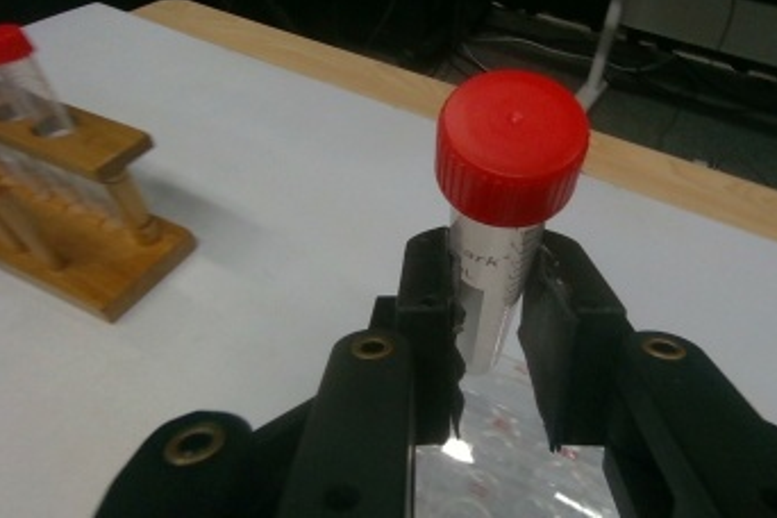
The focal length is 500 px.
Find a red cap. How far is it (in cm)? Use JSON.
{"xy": [512, 123], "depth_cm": 5.5}
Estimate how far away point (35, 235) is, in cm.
25.9
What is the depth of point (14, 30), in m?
0.223
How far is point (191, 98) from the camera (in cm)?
43.2
